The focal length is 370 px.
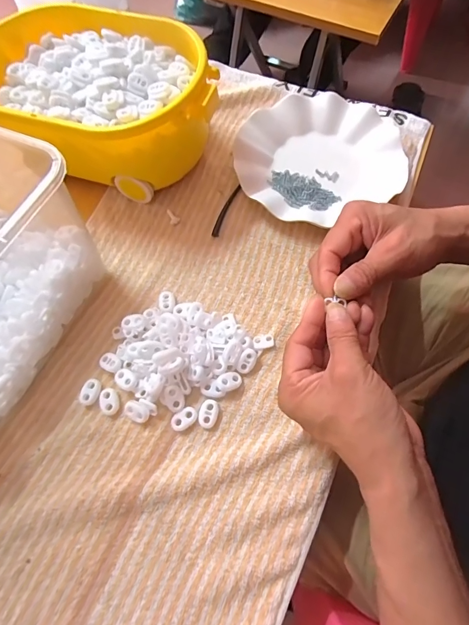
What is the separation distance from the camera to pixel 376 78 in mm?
1185

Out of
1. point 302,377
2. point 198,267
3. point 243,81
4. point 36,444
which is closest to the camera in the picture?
point 302,377

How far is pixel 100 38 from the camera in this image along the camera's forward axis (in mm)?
387

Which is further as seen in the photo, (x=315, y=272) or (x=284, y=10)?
(x=284, y=10)

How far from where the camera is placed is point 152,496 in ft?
0.979

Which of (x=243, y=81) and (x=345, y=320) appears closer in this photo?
(x=345, y=320)

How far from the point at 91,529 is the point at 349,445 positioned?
207 millimetres

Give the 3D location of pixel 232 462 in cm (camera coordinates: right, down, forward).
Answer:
(0.0, 11.7, 29.9)

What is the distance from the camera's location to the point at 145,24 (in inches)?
14.54

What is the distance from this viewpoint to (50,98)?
1.158 ft

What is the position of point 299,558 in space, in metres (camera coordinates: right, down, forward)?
(0.049, 0.178, 0.275)

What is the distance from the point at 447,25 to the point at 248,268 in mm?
1410

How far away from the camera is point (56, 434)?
326mm

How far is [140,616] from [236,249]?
0.302 meters

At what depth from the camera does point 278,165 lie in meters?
0.406

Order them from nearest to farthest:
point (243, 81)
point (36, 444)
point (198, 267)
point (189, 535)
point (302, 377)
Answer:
point (302, 377)
point (189, 535)
point (36, 444)
point (198, 267)
point (243, 81)

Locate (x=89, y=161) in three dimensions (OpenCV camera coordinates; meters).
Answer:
(-0.140, -0.149, 0.367)

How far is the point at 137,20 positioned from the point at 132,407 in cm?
38.3

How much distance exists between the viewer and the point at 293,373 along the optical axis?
26.5cm

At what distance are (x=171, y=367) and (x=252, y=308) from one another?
0.307 ft

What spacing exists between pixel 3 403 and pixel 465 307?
438 millimetres

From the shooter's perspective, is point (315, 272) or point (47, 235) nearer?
point (315, 272)

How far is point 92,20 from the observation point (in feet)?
1.266
